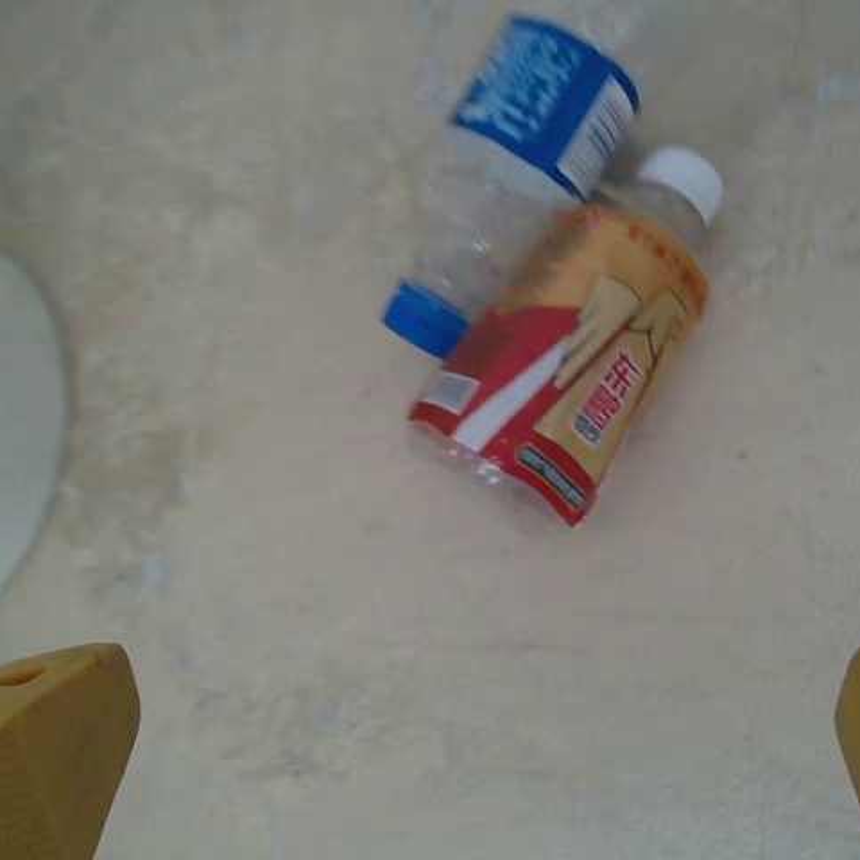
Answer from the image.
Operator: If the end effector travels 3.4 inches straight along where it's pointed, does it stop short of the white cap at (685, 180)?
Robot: yes
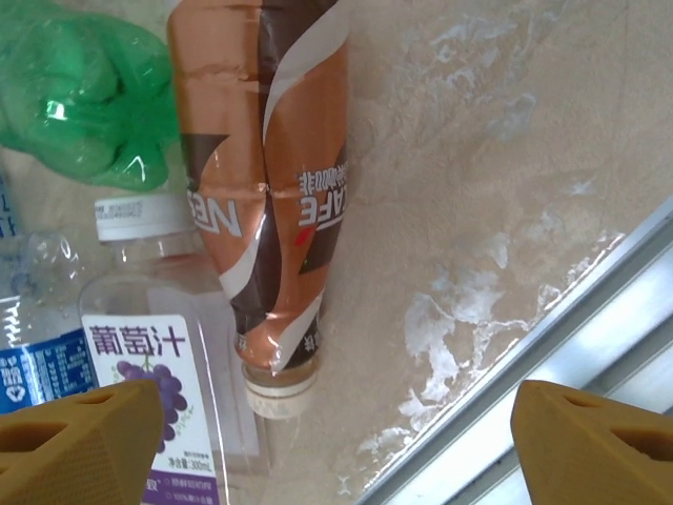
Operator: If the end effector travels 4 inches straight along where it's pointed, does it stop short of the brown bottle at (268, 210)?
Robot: no
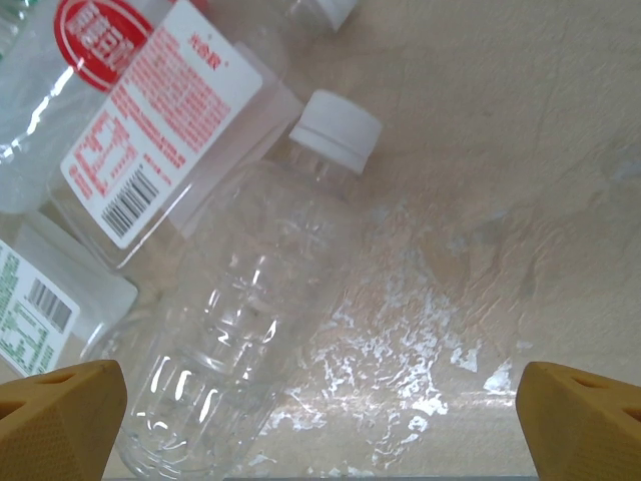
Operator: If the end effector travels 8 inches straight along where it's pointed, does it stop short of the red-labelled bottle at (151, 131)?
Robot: no
